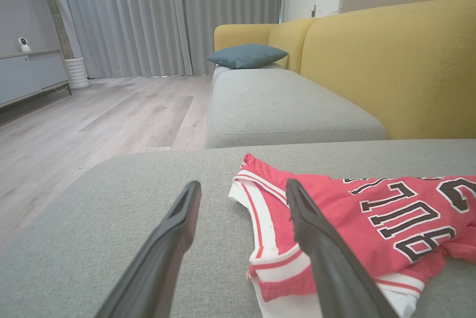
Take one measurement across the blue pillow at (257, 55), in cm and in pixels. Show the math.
True span ≈ 63.9 cm
Edges: (207, 57), (287, 55)
Apparent span = √((287 - 207)² + (57 - 55)²) = 80 px
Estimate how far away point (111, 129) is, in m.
1.516
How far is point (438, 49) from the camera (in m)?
0.520
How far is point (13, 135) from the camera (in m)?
1.476
